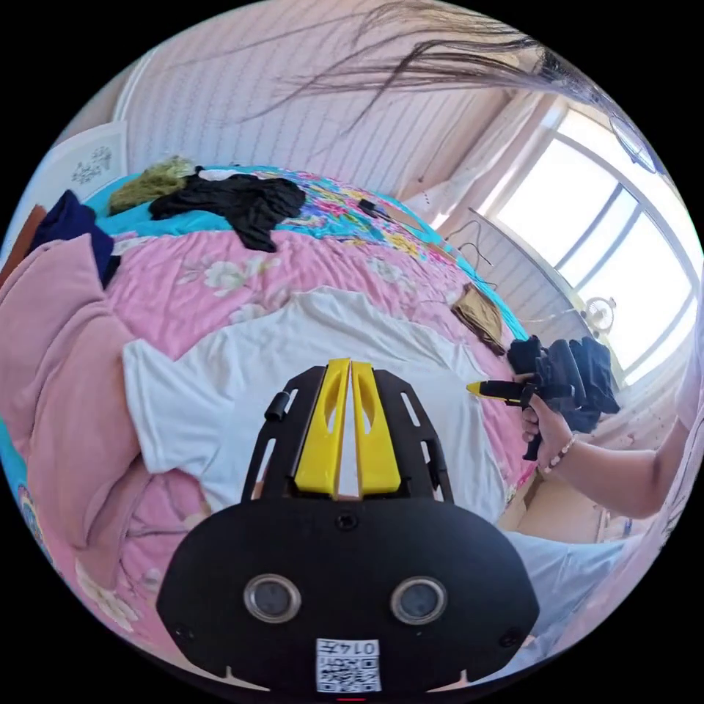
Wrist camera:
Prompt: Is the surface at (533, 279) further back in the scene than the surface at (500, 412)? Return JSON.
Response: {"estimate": true}

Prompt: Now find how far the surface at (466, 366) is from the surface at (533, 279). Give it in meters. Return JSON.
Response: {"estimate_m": 1.767}

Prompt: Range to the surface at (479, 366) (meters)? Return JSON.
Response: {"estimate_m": 0.612}

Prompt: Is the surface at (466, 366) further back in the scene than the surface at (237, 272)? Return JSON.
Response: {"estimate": true}

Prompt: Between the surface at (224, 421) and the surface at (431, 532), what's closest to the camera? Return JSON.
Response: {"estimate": "surface at (431, 532)"}

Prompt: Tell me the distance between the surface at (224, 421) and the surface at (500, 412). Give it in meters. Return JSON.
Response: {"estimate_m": 0.696}

